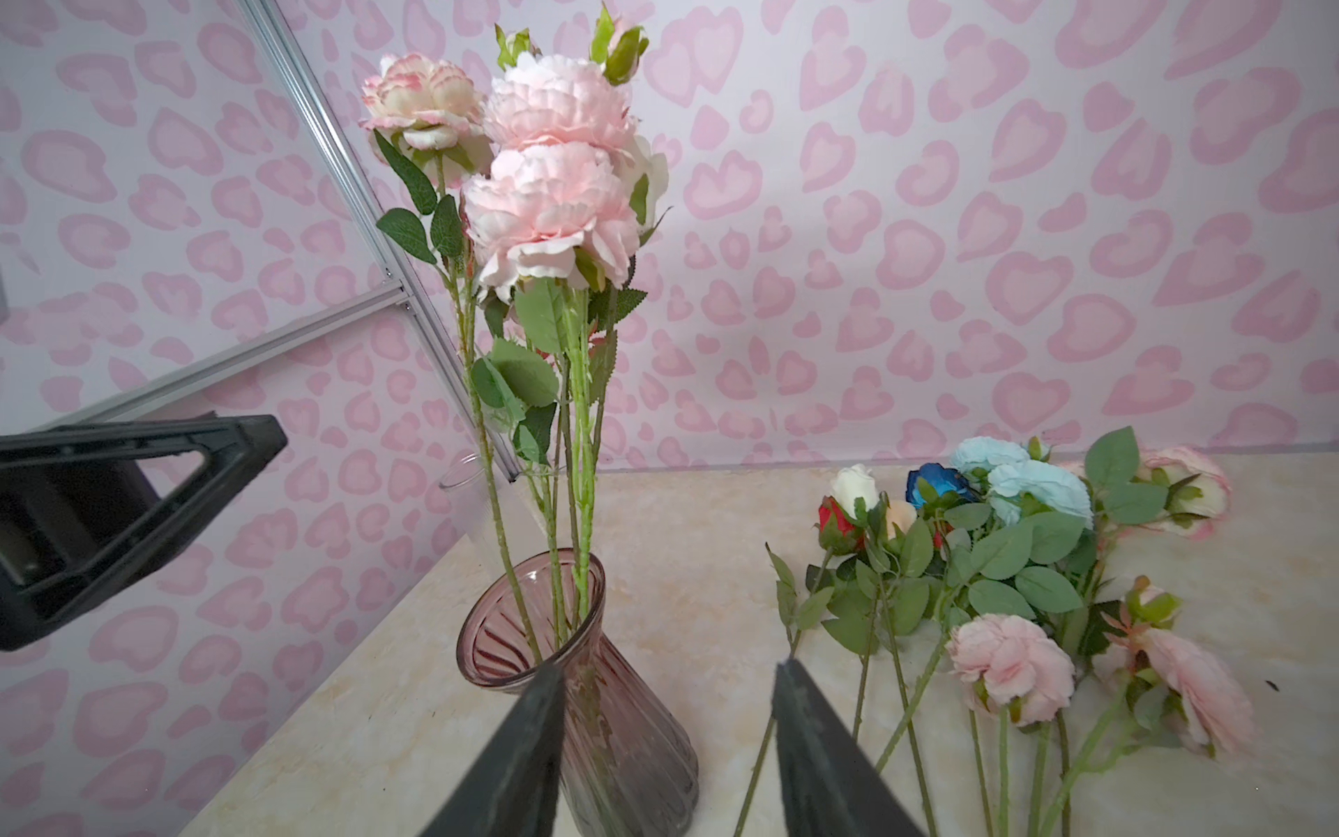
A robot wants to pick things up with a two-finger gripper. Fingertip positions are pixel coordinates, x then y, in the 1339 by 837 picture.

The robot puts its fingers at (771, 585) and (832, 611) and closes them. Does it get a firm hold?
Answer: No

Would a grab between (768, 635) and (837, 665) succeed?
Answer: No

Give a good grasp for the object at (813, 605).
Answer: [[807, 652], [810, 589]]

